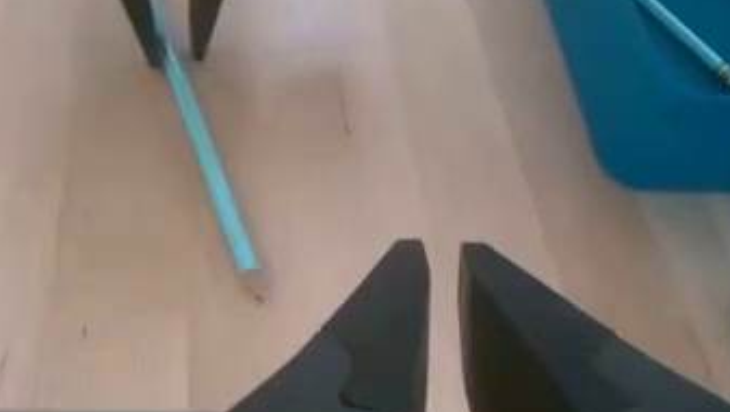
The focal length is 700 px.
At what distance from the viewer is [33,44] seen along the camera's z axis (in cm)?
30.2

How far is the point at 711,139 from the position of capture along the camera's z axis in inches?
10.71

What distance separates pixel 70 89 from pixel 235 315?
0.410ft

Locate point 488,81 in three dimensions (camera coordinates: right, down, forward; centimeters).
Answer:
(5.9, -5.9, 32.9)

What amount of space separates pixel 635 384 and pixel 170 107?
0.260 meters

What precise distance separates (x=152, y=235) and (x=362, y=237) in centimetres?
7.8

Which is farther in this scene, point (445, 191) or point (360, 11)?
point (360, 11)

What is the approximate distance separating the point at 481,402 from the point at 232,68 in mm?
247

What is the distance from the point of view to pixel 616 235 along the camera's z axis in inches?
11.39

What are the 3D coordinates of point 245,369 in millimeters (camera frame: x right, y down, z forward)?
(-39, 54, 236)

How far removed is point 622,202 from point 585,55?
0.069 metres

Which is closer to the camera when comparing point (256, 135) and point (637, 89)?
point (637, 89)

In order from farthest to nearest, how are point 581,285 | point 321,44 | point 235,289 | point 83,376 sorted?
1. point 321,44
2. point 581,285
3. point 235,289
4. point 83,376

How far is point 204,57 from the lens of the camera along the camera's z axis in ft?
1.025

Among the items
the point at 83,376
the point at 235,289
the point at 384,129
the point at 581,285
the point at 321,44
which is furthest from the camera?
the point at 321,44

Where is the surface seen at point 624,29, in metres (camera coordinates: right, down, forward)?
(0.104, -0.070, 0.274)

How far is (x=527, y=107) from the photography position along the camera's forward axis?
32.3 cm

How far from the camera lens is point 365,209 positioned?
279 mm

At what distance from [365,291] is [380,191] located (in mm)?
200

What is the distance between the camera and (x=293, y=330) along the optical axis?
0.808ft

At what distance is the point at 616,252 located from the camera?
0.284m

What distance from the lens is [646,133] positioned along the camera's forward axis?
27.8 cm

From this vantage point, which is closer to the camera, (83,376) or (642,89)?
(83,376)
